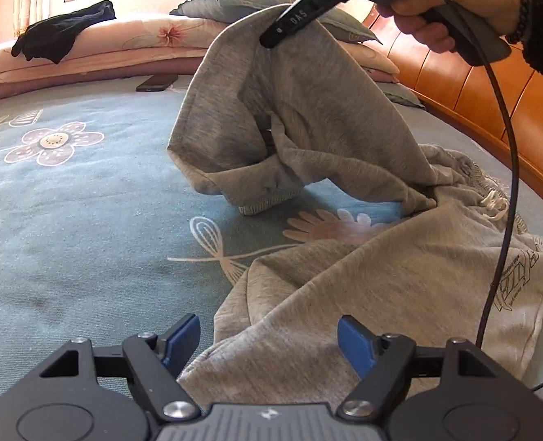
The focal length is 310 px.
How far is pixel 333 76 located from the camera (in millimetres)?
255

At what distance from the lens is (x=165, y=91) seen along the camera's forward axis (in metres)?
0.673

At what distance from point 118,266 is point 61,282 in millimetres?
53

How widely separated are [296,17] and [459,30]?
14.1cm

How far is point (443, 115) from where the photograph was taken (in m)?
1.079

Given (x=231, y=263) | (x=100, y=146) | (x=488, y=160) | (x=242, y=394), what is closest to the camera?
(x=242, y=394)

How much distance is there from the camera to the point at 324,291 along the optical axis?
0.611 ft

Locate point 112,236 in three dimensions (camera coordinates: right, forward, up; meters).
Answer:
(-0.147, 0.256, -0.012)

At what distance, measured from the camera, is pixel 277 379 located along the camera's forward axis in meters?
0.142

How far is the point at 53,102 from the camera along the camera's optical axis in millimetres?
559

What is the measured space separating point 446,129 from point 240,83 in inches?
40.05

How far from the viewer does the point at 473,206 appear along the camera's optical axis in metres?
0.434

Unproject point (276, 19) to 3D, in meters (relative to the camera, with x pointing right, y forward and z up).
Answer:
(0.004, 0.218, 0.172)

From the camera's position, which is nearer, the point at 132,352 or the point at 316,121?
the point at 132,352

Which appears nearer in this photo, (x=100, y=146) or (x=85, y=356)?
(x=85, y=356)

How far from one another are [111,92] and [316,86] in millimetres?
608

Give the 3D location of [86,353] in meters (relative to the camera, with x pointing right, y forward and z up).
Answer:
(-0.058, 0.076, -0.040)

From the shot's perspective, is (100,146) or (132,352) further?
(100,146)

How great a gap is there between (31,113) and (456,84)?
1431 mm

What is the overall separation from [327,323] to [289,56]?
222mm

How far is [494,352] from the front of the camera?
209 millimetres

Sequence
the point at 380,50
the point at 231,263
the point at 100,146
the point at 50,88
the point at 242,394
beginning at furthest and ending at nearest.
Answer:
the point at 380,50, the point at 50,88, the point at 100,146, the point at 231,263, the point at 242,394

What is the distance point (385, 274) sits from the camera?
0.226m
